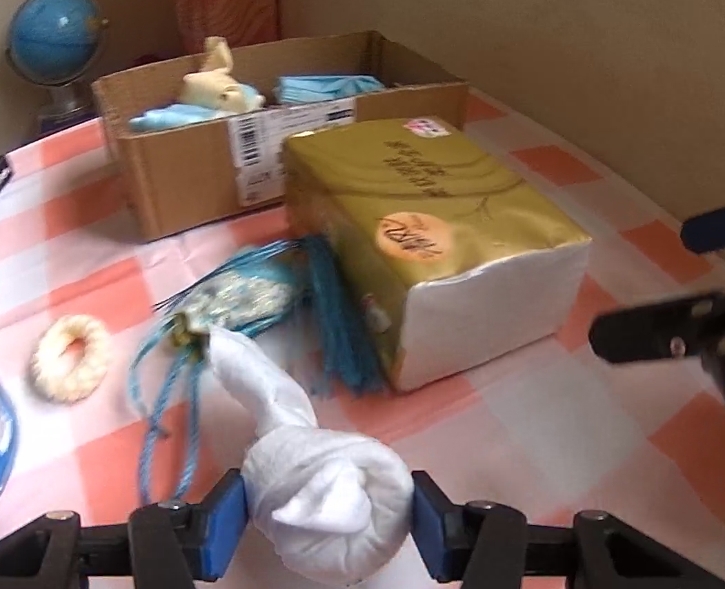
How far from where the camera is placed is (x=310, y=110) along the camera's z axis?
10.96 inches

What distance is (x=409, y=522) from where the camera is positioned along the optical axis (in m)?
0.12

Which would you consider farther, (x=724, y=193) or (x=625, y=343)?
(x=724, y=193)

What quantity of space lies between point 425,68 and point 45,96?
3.503 ft

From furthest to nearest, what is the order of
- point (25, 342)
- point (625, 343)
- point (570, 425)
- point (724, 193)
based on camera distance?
point (724, 193), point (25, 342), point (570, 425), point (625, 343)

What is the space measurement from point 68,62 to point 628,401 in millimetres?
1088

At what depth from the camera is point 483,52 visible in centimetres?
47.8

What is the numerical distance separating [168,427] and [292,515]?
0.10 meters

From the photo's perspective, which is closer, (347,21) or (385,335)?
(385,335)

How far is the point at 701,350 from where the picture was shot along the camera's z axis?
118mm

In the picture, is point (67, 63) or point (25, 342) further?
point (67, 63)

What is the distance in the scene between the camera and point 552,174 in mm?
367

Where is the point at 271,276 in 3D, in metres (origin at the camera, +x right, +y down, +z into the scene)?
(-0.041, -0.008, 0.231)

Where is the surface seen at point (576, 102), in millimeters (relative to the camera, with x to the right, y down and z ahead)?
(188, -173, 404)

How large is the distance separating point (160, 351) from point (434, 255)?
13.3 cm

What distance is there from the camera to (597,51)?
14.31 inches

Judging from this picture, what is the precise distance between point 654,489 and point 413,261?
5.50 inches

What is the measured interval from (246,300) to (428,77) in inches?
9.31

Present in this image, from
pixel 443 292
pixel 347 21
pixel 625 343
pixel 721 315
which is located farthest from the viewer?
pixel 347 21

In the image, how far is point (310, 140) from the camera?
0.26 metres

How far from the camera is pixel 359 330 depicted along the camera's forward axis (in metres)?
0.22

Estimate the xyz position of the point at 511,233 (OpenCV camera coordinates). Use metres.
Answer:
(0.060, -0.026, 0.201)

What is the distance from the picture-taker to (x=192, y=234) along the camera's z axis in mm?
290
